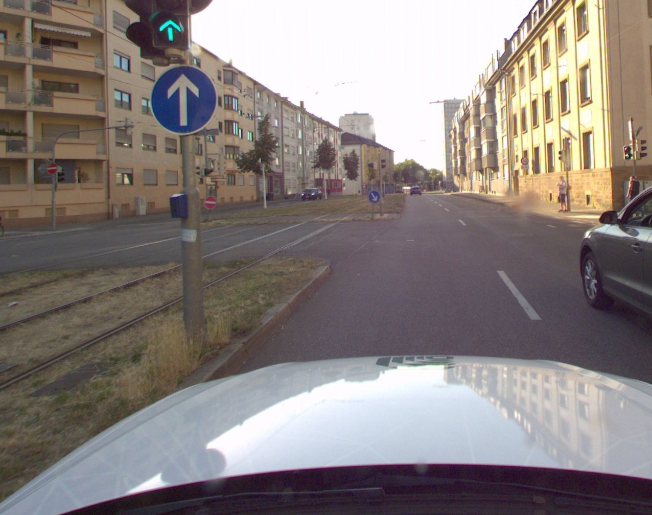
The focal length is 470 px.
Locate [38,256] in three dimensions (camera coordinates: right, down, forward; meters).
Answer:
(-6.94, -0.18, 13.41)

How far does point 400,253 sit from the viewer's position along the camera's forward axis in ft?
33.3

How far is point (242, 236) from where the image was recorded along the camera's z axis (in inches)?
607

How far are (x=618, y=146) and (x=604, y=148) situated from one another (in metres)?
0.80

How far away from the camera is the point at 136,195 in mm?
38483

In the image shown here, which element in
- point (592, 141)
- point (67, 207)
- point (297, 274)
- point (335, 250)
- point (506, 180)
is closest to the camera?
point (297, 274)

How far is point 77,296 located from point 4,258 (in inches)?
288

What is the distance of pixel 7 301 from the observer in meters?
7.80

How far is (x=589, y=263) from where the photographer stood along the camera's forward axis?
5541mm

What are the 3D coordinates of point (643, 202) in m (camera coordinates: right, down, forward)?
(3.19, -0.50, 4.28)

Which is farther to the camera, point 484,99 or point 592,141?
point 484,99

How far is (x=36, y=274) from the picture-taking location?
9944 millimetres

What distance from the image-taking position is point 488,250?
10271 mm

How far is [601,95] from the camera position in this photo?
19504 millimetres

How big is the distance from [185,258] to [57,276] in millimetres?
2142

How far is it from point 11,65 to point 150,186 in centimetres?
1213

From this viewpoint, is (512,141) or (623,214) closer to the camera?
(623,214)

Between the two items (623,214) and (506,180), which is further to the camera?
(506,180)

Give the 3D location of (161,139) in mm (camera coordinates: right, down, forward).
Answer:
(-13216, -9780, 41265)

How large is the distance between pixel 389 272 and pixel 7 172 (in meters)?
31.8

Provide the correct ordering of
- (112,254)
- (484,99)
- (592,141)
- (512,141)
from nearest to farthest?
(112,254) → (592,141) → (512,141) → (484,99)

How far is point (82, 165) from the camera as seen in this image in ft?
112

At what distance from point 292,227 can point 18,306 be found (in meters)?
11.0
